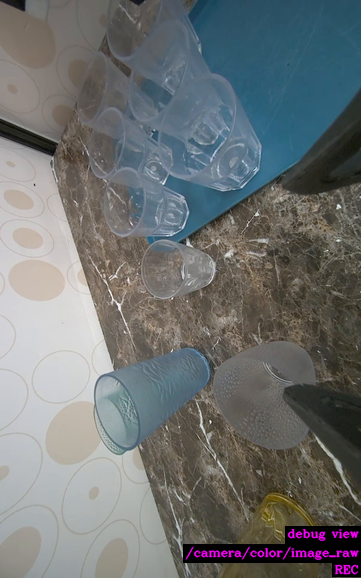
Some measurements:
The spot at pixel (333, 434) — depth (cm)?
Approximately 6.6 centimetres.

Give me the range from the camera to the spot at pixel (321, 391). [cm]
I'd estimate 9.1 centimetres.

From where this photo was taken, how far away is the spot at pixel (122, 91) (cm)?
The depth is 28.1 centimetres.

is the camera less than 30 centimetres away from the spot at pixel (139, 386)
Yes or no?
Yes

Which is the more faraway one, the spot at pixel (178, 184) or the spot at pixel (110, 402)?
Farther: the spot at pixel (178, 184)

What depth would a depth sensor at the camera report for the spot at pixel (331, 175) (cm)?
Roughly 8.1 centimetres.

